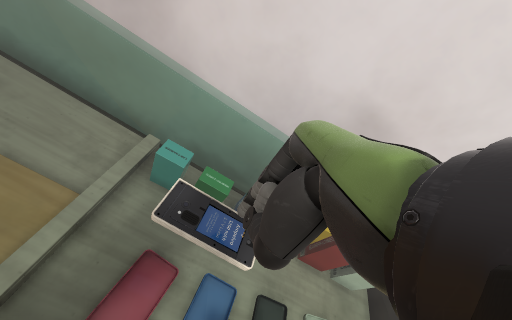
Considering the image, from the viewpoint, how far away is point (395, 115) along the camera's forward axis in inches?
14.62

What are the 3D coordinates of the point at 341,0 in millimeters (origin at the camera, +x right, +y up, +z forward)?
(121, 227, 288)

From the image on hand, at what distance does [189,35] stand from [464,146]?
0.549 metres

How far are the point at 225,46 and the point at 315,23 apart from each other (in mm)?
160

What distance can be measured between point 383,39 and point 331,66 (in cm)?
7.8

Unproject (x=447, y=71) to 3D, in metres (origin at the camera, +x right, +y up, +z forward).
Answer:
(0.291, 0.135, 0.308)

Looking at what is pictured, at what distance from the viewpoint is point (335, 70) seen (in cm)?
34.9

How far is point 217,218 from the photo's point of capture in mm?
232

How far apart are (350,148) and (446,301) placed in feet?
0.169

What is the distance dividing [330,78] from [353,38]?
0.066 meters

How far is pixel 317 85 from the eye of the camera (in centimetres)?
37.4

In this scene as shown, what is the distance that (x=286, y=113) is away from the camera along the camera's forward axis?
1.408 ft

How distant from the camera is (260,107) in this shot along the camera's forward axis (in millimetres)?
437

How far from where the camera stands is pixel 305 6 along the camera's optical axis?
0.996ft

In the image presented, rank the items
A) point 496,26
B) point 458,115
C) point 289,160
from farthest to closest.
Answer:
point 458,115
point 496,26
point 289,160

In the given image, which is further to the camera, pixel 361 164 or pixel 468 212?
pixel 361 164

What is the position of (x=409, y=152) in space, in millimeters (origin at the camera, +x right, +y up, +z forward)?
(50, 2, 66)

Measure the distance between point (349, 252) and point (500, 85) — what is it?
433 millimetres

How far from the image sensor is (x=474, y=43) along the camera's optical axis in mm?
280

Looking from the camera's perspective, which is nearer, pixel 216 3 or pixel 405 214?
pixel 405 214

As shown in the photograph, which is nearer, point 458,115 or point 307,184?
point 307,184

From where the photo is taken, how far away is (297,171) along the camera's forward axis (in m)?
0.095

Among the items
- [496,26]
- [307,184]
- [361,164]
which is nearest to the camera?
[361,164]
